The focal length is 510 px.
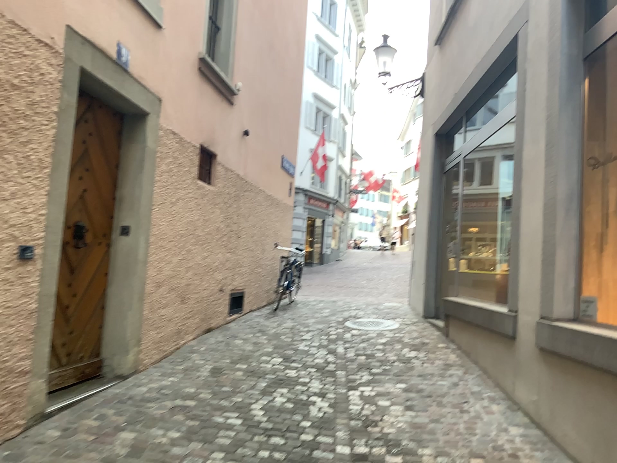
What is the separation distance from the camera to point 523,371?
3604mm

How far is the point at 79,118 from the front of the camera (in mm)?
3662

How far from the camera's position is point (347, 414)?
3576 mm

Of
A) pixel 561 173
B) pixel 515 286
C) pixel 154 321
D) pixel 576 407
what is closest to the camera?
pixel 576 407

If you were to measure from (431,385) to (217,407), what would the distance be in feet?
5.85

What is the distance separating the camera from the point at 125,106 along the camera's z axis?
411cm

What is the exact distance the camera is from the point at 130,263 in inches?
162

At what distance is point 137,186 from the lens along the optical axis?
13.9 ft

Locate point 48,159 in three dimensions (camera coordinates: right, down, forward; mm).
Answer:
(-1479, -420, 2980)

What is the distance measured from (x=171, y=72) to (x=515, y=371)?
3.76m

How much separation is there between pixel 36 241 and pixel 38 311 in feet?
1.31

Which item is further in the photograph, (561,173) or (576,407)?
(561,173)

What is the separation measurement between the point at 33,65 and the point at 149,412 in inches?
87.0

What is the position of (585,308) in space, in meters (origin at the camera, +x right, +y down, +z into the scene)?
(1.77, 0.48, 3.22)

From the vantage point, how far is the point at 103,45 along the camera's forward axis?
3506mm

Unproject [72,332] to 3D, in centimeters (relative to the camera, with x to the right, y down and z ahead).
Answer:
(-164, 72, 365)

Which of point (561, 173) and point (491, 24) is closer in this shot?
point (561, 173)

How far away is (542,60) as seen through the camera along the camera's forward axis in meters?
3.58

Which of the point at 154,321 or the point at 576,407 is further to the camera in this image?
the point at 154,321

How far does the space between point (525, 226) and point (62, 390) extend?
3.47 m

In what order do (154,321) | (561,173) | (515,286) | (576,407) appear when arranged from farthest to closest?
(154,321) → (515,286) → (561,173) → (576,407)

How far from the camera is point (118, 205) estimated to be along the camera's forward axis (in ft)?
13.5

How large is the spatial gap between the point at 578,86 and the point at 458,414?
2366mm
